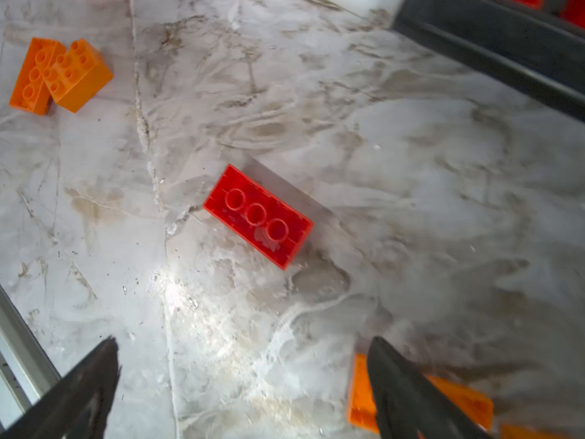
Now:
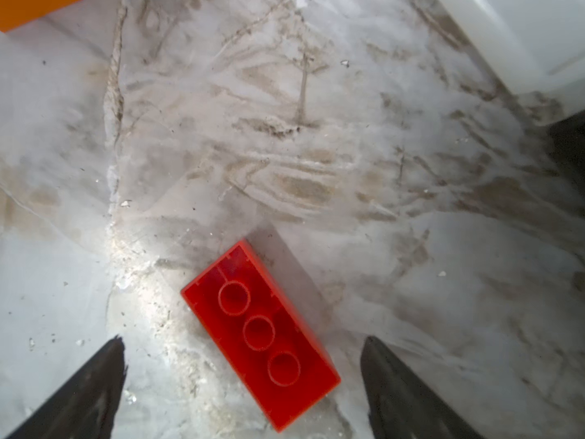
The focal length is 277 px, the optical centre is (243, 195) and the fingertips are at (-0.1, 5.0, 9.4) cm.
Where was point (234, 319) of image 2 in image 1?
[238, 211]
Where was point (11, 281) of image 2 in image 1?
[105, 254]
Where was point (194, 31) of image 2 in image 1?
[178, 68]
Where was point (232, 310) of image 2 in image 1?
[235, 206]
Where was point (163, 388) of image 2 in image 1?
[213, 289]
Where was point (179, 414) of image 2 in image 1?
[228, 304]
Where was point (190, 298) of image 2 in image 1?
[209, 207]
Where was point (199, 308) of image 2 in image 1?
[215, 212]
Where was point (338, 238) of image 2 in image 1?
[299, 150]
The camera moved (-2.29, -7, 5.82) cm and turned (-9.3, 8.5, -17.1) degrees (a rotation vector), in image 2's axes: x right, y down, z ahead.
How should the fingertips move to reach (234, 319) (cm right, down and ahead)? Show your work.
Same point in image 1: (238, 211)
Lens distortion: small
Without the rotation = (238, 211) rotated by (9.3, -8.5, 17.1) degrees = (199, 158)
Disparity in y = 158 - 319 = -161 px
Pixels from centre = 158 - 195 = -37 px
Depth = (focal length * move down - pixels from centre * move ahead) / disparity = (277 * (-7) - (-37) * 5.82) / (-161) = (-1939 - (-215.34)) / (-161) = -1723.66 / (-161) = 10.7 cm
Right of the camera: about -0.3 cm
Down from the camera: about 4.5 cm
From the fingertips = (right, down, depth) - fingertips = (-0.3, 4.5, 10.7) - (-0.1, 5.0, 9.4) = (-0.2, -0.5, 1.3) cm
Between the fingers? maybe
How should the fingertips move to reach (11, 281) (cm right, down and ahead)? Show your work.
Same point in image 1: (105, 254)
Lens distortion: small
Without the rotation = (105, 254) rotated by (9.3, -8.5, 17.1) degrees = (46, 159)
Disparity in y = 159 - 281 = -122 px
Pixels from centre = 159 - 195 = -36 px
Depth = (focal length * move down - pixels from centre * move ahead) / disparity = (277 * (-7) - (-36) * 5.82) / (-122) = (-1939 - (-209.52)) / (-122) = -1729.48 / (-122) = 14.2 cm
Right of the camera: about -11.9 cm
Down from the camera: about 4.2 cm
From the fingertips = (right, down, depth) - fingertips = (-11.9, 4.2, 14.2) - (-0.1, 5.0, 9.4) = (-11.8, -0.8, 4.8) cm
Between the fingers? no
